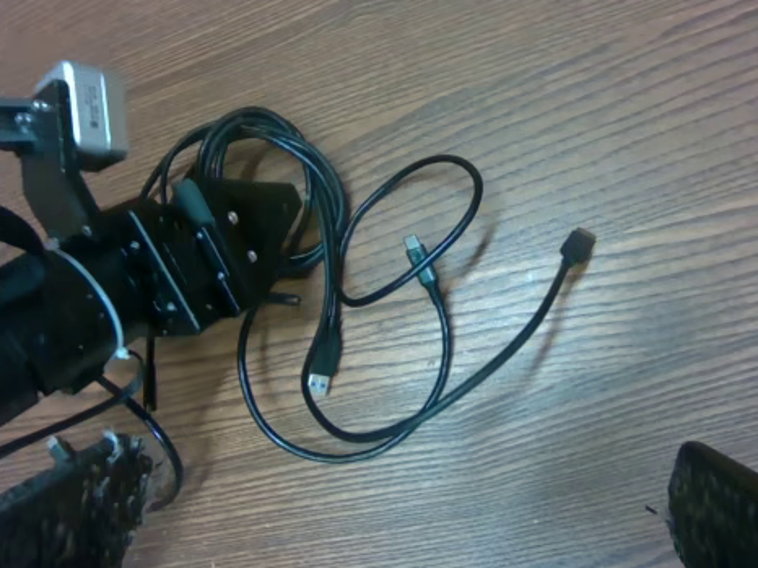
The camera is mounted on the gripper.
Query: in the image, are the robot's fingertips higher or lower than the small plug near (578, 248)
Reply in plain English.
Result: In the image, the robot's fingertips appear lower than the small plug near (578, 248).
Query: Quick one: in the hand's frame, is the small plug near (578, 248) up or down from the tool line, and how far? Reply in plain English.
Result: The up/down offset of the small plug near (578, 248) from the tool axis, in the gripper's own frame, is 4 centimeters down.
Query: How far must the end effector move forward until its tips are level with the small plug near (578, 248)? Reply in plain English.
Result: Along the tool axis, the small plug near (578, 248) sits beyond the tool tip by 21 centimeters.
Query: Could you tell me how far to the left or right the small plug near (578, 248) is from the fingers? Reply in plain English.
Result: The side-to-side move that centers the gripper on the small plug near (578, 248) is 9 centimeters to the right.
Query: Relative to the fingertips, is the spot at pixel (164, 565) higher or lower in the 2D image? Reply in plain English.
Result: The spot at pixel (164, 565) is lower in the 2D image.
